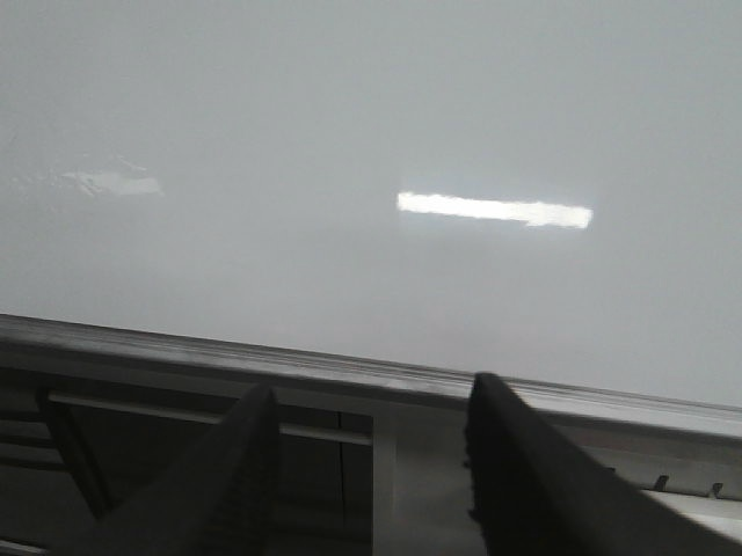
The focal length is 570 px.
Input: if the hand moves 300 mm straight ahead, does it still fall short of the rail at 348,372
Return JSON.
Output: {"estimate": false}
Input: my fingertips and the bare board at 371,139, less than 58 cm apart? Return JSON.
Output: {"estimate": true}
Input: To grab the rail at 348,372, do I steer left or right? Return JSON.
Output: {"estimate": "left"}
